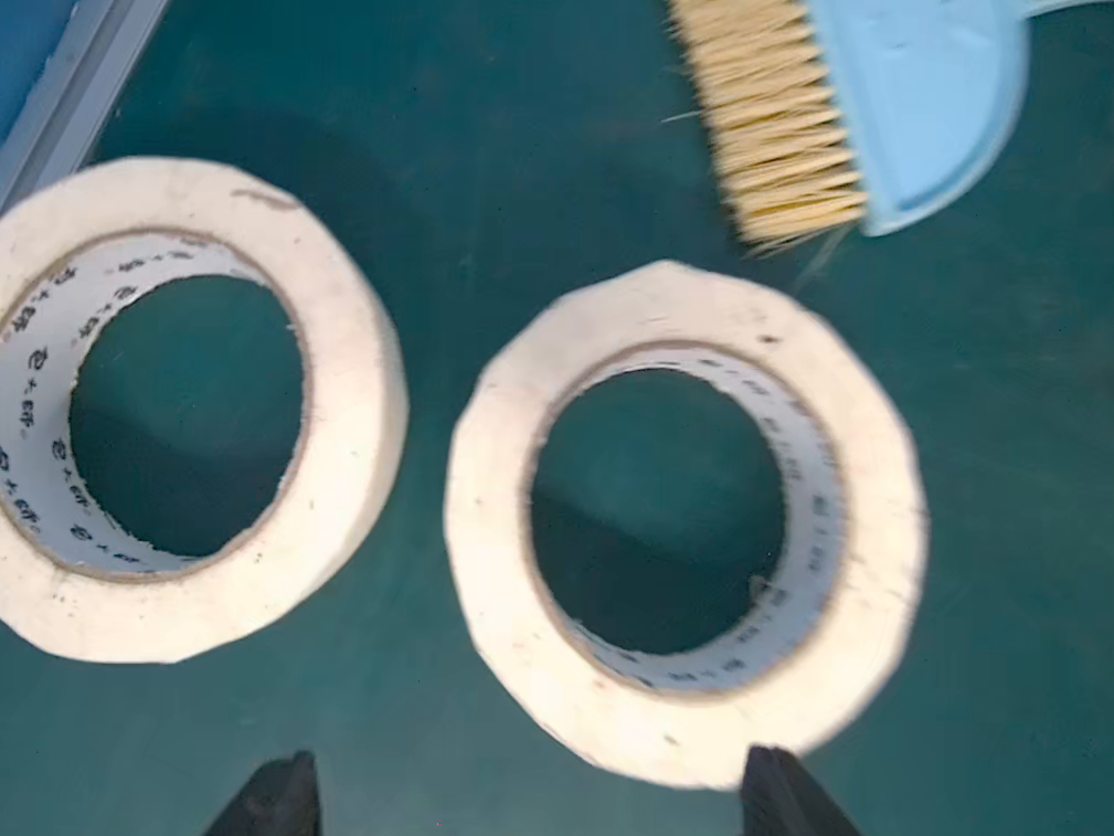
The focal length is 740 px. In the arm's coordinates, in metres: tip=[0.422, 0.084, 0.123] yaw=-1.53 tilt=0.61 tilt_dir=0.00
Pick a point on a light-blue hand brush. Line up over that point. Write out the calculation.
Light-blue hand brush: at (865, 29)
Where the gripper would land: (529, 595)
Offset right in the image ≈ 0.104 m
Offset up in the image ≈ 0.149 m
Image right, in the arm's axes = (cos(yaw), sin(yaw)) = (cos(-1.53), sin(-1.53)) = (0.041, -0.999)
Image up, in the arm's axes = (-sin(yaw), cos(yaw)) = (0.999, 0.041)
Move = offset right · image right + offset up · image up = 0.104 · (0.041, -0.999) + 0.149 · (0.999, 0.041) = (0.153, -0.098) m
New position = tip + move = (0.422, 0.084) + (0.153, -0.098) = (0.575, -0.014) m
Length of the move = √(0.153² + (-0.098)²) = 0.182 m
Already lined up (within 0.02 m)? 0.182 ≥ 0.02, so no
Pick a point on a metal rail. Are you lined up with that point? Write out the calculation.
Metal rail: at (75, 84)
Where the gripper would land: (529, 595)
Offset right in the image ≈ -0.149 m
Offset up in the image ≈ 0.143 m
Image right, in the arm's axes = (cos(yaw), sin(yaw)) = (cos(-1.53), sin(-1.53)) = (0.041, -0.999)
Image up, in the arm's axes = (-sin(yaw), cos(yaw)) = (0.999, 0.041)
Move = offset right · image right + offset up · image up = -0.149 · (0.041, -0.999) + 0.143 · (0.999, 0.041) = (0.137, 0.155) m
New position = tip + move = (0.422, 0.084) + (0.137, 0.155) = (0.559, 0.239) m
Length of the move = √(0.137² + 0.155²) = 0.207 m
Lined up (within 0.02 m)? 0.207 ≥ 0.02, so no
